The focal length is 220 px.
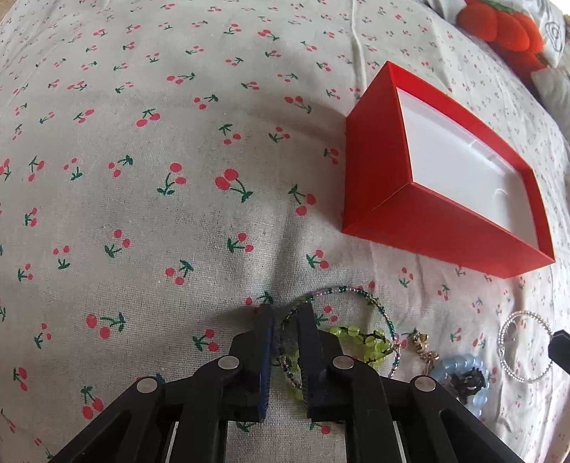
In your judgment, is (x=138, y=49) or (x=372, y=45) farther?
(x=372, y=45)

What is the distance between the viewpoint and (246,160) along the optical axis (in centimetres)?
12.9

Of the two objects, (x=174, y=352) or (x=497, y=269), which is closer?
(x=174, y=352)

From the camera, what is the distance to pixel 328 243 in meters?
0.131

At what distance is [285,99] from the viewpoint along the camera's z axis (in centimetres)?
15.2

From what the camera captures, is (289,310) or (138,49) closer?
(289,310)

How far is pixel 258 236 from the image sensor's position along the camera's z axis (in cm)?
12.0

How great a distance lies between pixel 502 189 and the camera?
15.6 centimetres

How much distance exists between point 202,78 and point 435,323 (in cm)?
21.7

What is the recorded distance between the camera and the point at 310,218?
13.1cm

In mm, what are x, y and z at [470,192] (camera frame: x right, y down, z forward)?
(119, -30, 136)

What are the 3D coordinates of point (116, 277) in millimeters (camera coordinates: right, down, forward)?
(-75, 17, 98)

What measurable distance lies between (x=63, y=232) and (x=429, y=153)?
20.2 centimetres

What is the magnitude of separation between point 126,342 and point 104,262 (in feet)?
0.121

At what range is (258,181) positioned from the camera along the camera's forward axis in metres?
0.127

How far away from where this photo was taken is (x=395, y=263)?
5.63 inches

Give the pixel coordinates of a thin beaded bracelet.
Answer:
[356,294]

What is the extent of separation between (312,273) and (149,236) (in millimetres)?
78
